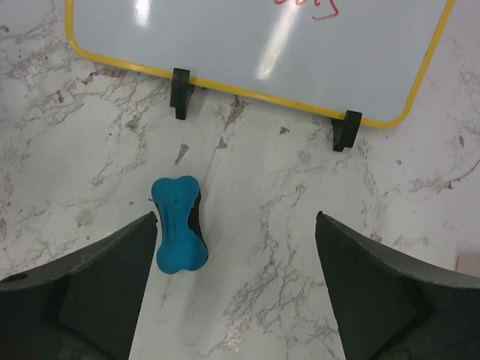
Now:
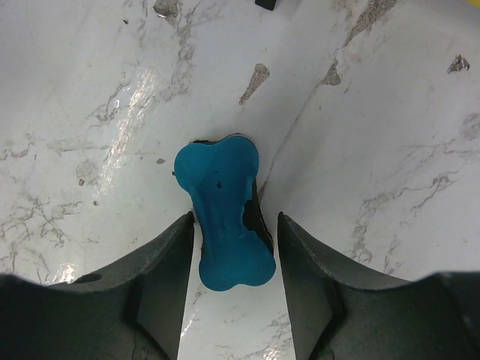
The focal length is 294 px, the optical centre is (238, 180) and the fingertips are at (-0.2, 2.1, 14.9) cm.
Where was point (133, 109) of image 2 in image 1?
[114, 176]
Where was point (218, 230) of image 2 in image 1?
[172, 229]
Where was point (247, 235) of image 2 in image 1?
[188, 232]
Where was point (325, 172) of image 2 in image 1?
[232, 193]
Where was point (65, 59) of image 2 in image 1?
[76, 156]
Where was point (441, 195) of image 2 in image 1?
[304, 196]
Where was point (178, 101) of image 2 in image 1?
[140, 168]
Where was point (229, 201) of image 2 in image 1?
[180, 210]
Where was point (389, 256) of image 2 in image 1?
[289, 240]
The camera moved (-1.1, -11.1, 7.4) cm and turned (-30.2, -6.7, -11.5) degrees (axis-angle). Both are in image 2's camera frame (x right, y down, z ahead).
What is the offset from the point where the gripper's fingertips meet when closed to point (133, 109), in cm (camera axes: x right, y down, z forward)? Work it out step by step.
Same point in image 1: (114, 176)
Lens distortion: small
Without the rotation = (114, 176) rotated by (30.2, 6.7, 11.5) degrees = (155, -18)
Parallax in y = -18 - 109 = -127 px
Pixels from centre = -18 - 180 = -198 px
Depth = (focal length * move down - pixels from centre * move ahead) / parallax = (294 * (-11.1) - (-198) * 7.4) / (-127) = (-3263.4 - (-1465.2)) / (-127) = -1798.2 / (-127) = 14.2 cm
Right of the camera = (x - centre x) * depth / focal length = (133 - 238) * 14.2 / 294 = -5.1 cm
Down from the camera = (y - centre y) * depth / focal length = (109 - 180) * 14.2 / 294 = -3.4 cm
From the fingertips = (right, down, depth) - fingertips = (-5.1, -3.4, 14.2) - (-0.2, 2.1, 14.9) = (-4.9, -5.5, -0.7) cm
Between the fingers? no
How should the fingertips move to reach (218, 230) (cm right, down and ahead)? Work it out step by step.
Same point in image 1: (172, 229)
Lens distortion: small
Without the rotation = (172, 229) rotated by (30.2, 6.7, 11.5) degrees = (212, 58)
Parallax in y = 58 - 230 = -172 px
Pixels from centre = 58 - 180 = -122 px
Depth = (focal length * move down - pixels from centre * move ahead) / parallax = (294 * (-11.1) - (-122) * 7.4) / (-172) = (-3263.4 - (-902.8)) / (-172) = -2360.6 / (-172) = 13.7 cm
Right of the camera = (x - centre x) * depth / focal length = (218 - 238) * 13.7 / 294 = -0.9 cm
Down from the camera = (y - centre y) * depth / focal length = (230 - 180) * 13.7 / 294 = 2.3 cm
From the fingertips = (right, down, depth) - fingertips = (-0.9, 2.3, 13.7) - (-0.2, 2.1, 14.9) = (-0.7, 0.2, -1.2) cm
Between the fingers? yes
